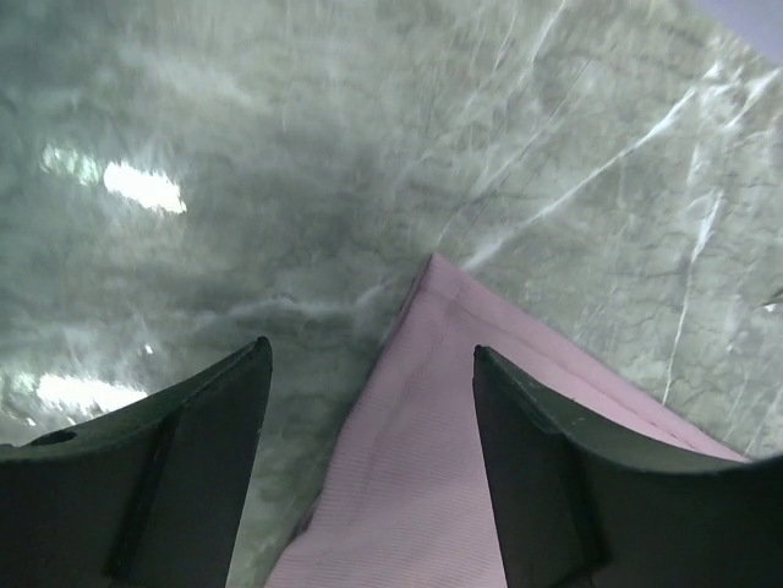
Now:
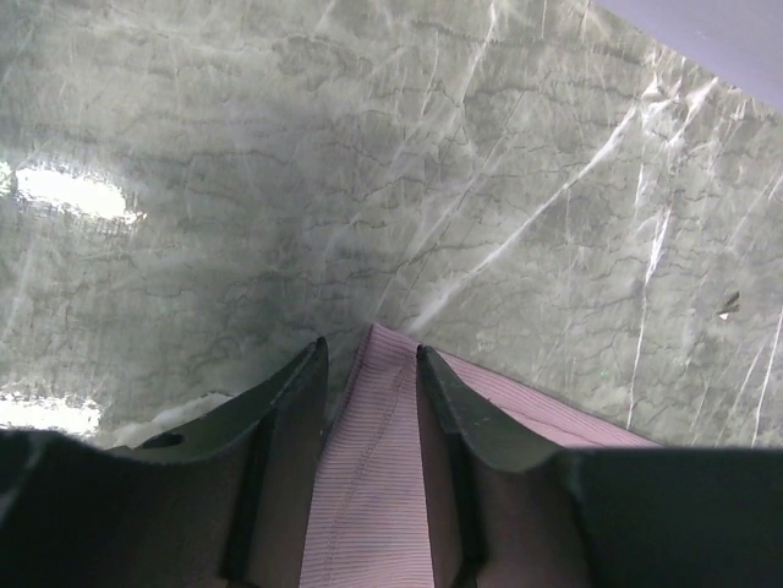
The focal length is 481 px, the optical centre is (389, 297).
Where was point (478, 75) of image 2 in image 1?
[550, 39]
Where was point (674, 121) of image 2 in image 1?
[733, 106]
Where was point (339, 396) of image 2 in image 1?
[393, 320]
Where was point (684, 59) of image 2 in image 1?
[747, 47]
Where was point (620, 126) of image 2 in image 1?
[679, 104]
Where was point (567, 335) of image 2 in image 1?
[610, 299]
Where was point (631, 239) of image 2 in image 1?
[681, 215]
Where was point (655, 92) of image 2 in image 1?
[715, 76]
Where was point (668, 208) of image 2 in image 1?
[720, 191]
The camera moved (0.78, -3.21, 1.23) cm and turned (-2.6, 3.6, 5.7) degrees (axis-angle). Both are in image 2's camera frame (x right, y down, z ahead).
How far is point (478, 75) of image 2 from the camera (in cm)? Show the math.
In image 1: (550, 39)
Lens distortion: small
With the camera's turn undone = (550, 39) rotated by (2.6, -3.6, -5.7) degrees = (493, 1)
Shift in y = 1 - 75 = -74 px
Pixels from centre = 1 - 297 = -296 px
Depth = (focal length * move down - pixels from centre * move ahead) / shift = (481 * (-3.21) - (-296) * 1.23) / (-74) = (-1544.01 - (-364.08)) / (-74) = -1179.93 / (-74) = 15.9 cm
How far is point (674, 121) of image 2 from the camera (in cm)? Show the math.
In image 1: (733, 106)
Lens distortion: small
With the camera's turn undone = (733, 106) rotated by (2.6, -3.6, -5.7) degrees = (675, 57)
Shift in y = 57 - 121 = -64 px
Pixels from centre = 57 - 297 = -240 px
Depth = (focal length * move down - pixels from centre * move ahead) / shift = (481 * (-3.21) - (-240) * 1.23) / (-64) = (-1544.01 - (-295.2)) / (-64) = -1248.81 / (-64) = 19.5 cm
